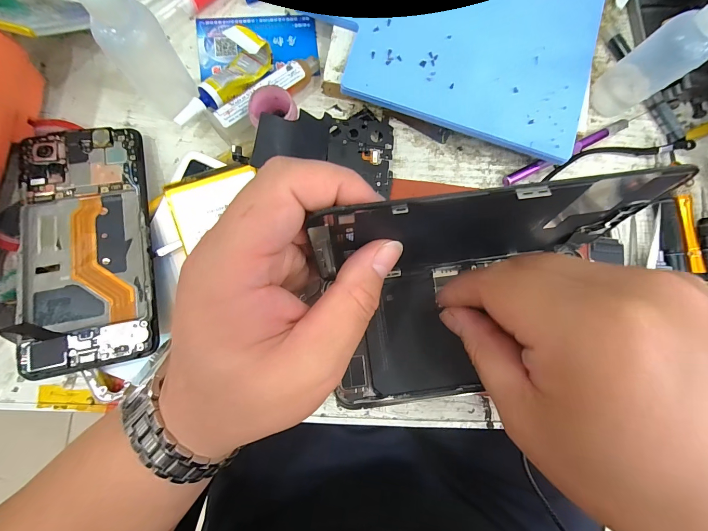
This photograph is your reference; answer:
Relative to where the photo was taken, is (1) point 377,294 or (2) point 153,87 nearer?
(1) point 377,294

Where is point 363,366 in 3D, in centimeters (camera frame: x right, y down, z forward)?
(0.5, 5.7, 17.3)

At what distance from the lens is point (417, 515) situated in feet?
0.933

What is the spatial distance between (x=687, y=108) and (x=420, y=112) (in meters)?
0.237

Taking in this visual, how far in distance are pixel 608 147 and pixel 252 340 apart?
30.3 centimetres

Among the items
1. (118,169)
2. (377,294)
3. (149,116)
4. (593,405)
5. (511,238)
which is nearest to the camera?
(593,405)

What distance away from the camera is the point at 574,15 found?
0.232 metres

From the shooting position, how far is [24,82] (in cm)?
19.5

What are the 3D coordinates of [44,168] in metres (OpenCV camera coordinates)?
(-0.195, -0.061, 0.194)

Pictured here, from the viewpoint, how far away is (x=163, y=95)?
20.7 cm

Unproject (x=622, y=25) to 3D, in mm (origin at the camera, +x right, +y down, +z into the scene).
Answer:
(232, -207, 265)

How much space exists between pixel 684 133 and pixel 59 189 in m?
0.455

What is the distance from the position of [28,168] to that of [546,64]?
0.357 meters

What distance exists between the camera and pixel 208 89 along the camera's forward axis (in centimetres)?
21.0

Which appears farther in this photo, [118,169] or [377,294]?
[118,169]

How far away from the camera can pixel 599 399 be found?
89 mm

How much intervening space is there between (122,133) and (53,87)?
0.074 metres

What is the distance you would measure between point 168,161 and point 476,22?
0.808 ft

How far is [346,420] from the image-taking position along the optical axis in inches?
8.11

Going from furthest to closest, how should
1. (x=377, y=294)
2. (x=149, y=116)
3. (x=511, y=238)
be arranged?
(x=149, y=116) → (x=511, y=238) → (x=377, y=294)

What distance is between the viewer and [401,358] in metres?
0.175

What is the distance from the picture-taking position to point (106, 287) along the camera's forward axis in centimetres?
18.6
